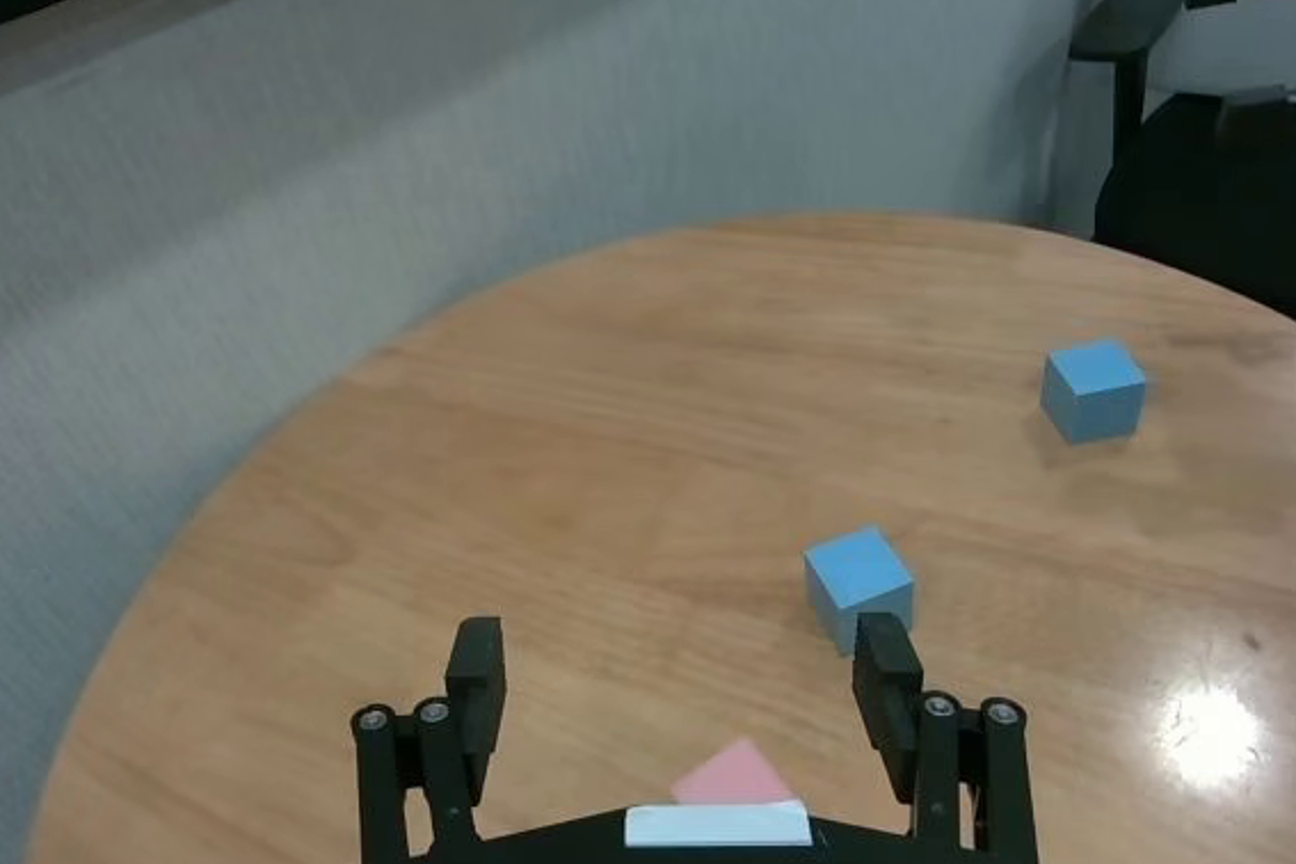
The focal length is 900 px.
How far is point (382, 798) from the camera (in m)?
0.131
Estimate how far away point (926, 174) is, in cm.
106.1
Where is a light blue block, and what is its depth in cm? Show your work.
Pixel: (858, 574)
Endpoints: (815, 608), (906, 567)
Size in the image = √((906 - 815)² + (608 - 567)²) = 100 px
Physical size ≈ 3.7 cm
Depth = focal length × physical size / size in the image = 900 × 3.7 / 100 = 33.3 cm
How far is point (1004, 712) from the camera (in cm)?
14.2
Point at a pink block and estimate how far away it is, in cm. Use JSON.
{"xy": [737, 776], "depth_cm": 28.0}
